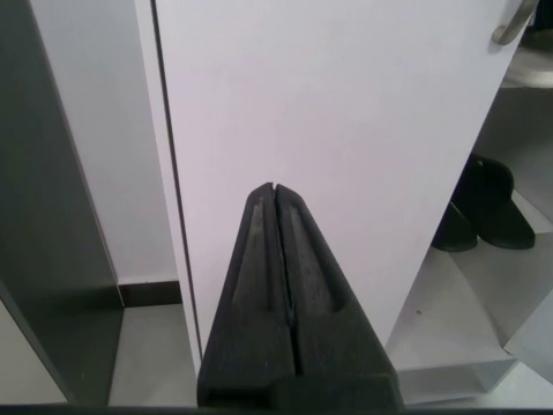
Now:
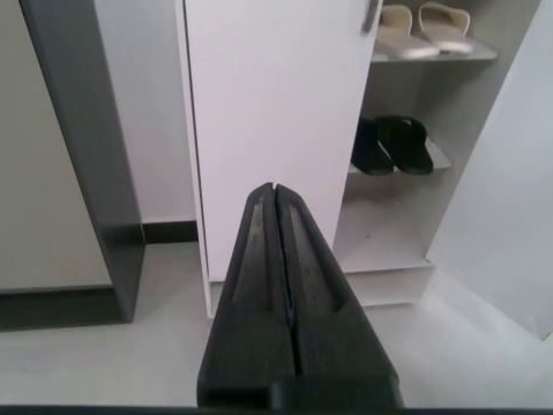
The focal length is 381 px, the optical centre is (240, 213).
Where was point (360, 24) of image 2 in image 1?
[494, 33]
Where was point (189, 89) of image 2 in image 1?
[165, 152]
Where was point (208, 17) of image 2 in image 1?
[197, 21]
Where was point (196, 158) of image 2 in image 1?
[182, 254]
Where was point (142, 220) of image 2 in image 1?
[118, 280]
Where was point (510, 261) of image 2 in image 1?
out of view
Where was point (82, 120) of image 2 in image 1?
out of view
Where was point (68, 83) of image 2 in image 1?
out of view
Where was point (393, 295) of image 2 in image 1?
[453, 390]
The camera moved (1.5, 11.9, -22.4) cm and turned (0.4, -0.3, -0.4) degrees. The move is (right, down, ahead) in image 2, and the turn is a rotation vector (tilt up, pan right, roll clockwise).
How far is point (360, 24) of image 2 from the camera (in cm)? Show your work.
Same point in image 1: (494, 33)
Lens distortion: small
Without the rotation = (494, 33) rotated by (-0.4, 0.3, 0.4) degrees = (497, 37)
Shift in x = 497 - 360 = 137 px
Pixels from centre = 497 - 240 = 257 px
Depth = (focal length × move right - pixels from centre × move ahead) / shift = (381 × 1.5 - 257 × (-22.4)) / 137 = (571.5 - (-5756.8)) / 137 = 6328.3 / 137 = 46.2 cm
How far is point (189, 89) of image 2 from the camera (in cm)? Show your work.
Same point in image 1: (165, 152)
Lens distortion: small
Without the rotation = (165, 152) rotated by (-0.4, 0.3, 0.4) degrees = (168, 154)
Shift in y = 154 - 89 = 65 px
Pixels from centre = 154 - 213 = -59 px
Depth = (focal length × move down - pixels from centre × move ahead) / shift = (381 × 11.9 - (-59) × (-22.4)) / 65 = (4533.9 - 1321.6) / 65 = 3212.3 / 65 = 49.4 cm
